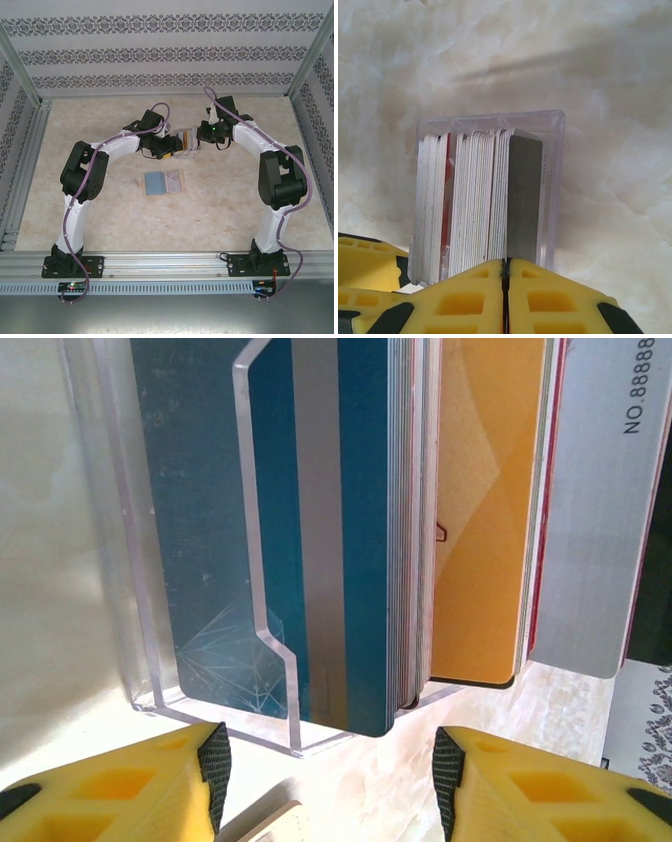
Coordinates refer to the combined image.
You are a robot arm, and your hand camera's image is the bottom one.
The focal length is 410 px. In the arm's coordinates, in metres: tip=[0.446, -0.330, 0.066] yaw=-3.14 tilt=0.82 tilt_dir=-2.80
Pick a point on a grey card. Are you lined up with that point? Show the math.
Grey card: pixel (594, 528)
Where the gripper would land if lowered straight down: (227, 684)
Error right in the image ≈ 0.065 m
Error up in the image ≈ 0.047 m
Image right, in the arm's axes = (cos(yaw), sin(yaw)) = (cos(-3.14), sin(-3.14)) = (-1.000, -0.002)
Image up, in the arm's axes = (-sin(yaw), cos(yaw)) = (0.002, -1.000)
Move = error right * image right + error up * image up = 0.065 * (-1.000, -0.002) + 0.047 * (0.002, -1.000) = (-0.065, -0.047) m
Target = tip + move = (0.446, -0.330) + (-0.065, -0.047) = (0.381, -0.377) m
Distance to move = sqrt((-0.065)^2 + (-0.047)^2) = 0.080 m
Lined up (within 0.02 m)? 0.080 >= 0.02, so no
